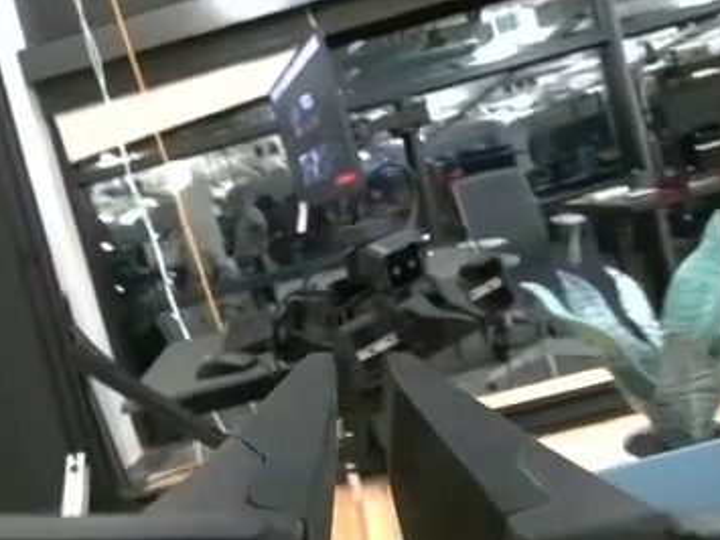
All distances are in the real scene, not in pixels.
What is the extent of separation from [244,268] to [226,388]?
9.399ft

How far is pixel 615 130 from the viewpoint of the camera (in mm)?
4079

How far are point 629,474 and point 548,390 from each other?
0.501m

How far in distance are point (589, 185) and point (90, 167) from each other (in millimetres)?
3041

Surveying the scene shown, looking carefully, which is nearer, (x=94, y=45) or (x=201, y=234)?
(x=94, y=45)

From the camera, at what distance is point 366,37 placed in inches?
155.04

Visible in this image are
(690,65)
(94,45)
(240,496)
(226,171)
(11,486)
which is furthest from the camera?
(226,171)

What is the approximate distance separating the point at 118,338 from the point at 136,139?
124.1cm

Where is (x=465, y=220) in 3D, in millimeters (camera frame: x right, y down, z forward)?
(578, -279, 3760)

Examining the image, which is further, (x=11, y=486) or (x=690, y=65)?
(x=11, y=486)

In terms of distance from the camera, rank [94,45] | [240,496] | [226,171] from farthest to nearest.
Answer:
[226,171] > [94,45] > [240,496]

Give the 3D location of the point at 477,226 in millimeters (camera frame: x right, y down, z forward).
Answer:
(645, -245, 3762)

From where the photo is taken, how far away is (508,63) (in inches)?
158.25

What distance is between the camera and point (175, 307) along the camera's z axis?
4.013m

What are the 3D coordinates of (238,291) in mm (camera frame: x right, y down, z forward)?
(-763, 132, 4035)

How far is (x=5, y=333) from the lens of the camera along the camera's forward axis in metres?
3.184

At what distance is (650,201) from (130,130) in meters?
2.868

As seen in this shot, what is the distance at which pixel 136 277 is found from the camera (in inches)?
157.04

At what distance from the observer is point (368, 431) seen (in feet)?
2.599

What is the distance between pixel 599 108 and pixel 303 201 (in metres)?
2.980

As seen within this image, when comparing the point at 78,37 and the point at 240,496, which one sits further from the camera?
the point at 78,37

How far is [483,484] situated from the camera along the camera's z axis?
65 millimetres

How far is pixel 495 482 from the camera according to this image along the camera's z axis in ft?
0.216
